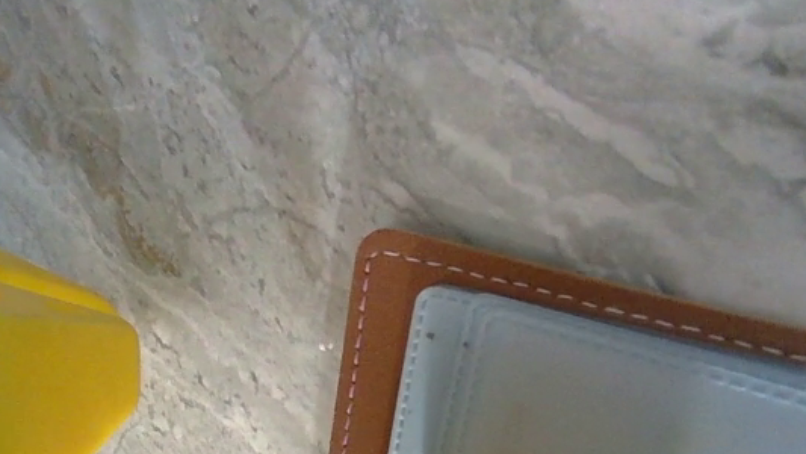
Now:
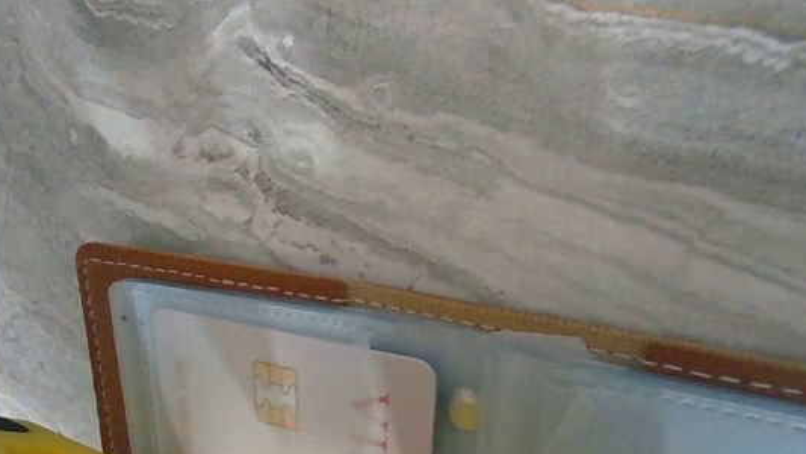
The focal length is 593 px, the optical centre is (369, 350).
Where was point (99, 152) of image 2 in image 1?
[536, 8]
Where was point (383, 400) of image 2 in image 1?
moved
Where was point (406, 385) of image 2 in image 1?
moved
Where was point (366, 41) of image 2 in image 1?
out of view
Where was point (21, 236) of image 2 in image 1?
[306, 101]
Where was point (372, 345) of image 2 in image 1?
out of view
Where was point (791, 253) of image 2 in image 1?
out of view
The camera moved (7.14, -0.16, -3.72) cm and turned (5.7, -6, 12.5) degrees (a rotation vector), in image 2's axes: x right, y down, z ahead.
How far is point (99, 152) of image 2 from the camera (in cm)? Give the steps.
In image 1: (536, 8)
Lens distortion: small
Without the rotation = (536, 8) rotated by (-5.7, 6, -12.5) degrees = (523, 41)
Parallax in x = 523 − 99 = 424 px
Pixels from centre = 523 − 369 = 154 px
Depth = (focal length × move right − pixels from centre × move ahead) ÷ parallax = (593 × 7.14 − 154 × (-3.72)) ÷ 424 = (4234.02 − (-572.88)) ÷ 424 = 4806.9 ÷ 424 = 11.3 cm
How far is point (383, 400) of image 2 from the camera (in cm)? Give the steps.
In image 1: it moved, so can't triangulate
Estimated depth ≈ 9.0 cm
